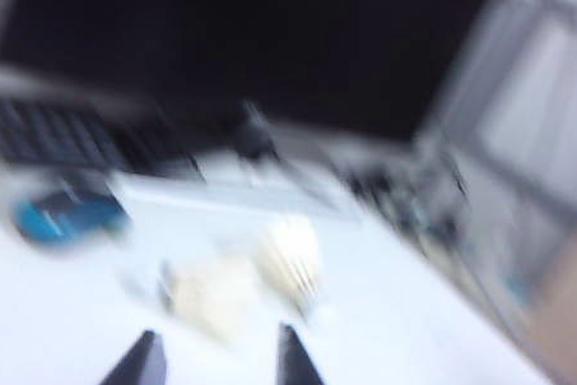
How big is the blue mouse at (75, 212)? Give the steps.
Actual size ~ 7.6 cm
Opposite edges: (19, 231), (115, 199)
Size in pixels = sqrt((115 - 19)**2 + (231 - 199)**2) = 101 px
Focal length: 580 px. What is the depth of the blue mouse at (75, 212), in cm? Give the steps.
Depth = focal length * actual size / size in pixels = 580 * 7.6 / 101 = 43.6 cm
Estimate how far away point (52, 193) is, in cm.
44.1
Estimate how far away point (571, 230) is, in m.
0.830
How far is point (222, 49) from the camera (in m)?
0.592
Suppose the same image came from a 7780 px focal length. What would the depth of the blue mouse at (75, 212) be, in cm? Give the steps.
Depth = focal length * actual size / size in pixels = 7780 * 7.6 / 101 = 585.4 cm
